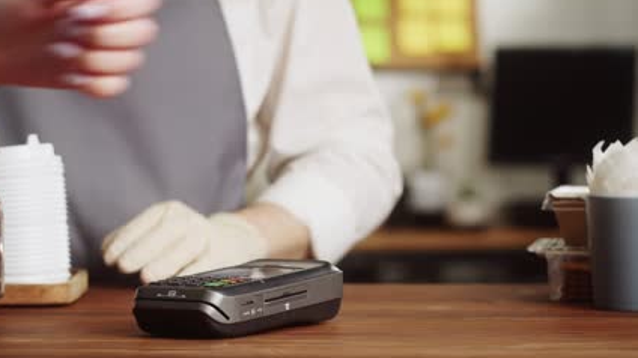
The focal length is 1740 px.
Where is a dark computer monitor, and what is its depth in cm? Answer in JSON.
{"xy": [560, 104], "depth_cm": 375.1}
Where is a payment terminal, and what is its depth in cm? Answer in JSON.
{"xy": [240, 300], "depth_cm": 126.7}
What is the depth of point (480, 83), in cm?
390.1
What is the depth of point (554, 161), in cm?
372.4
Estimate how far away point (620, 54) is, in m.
3.757
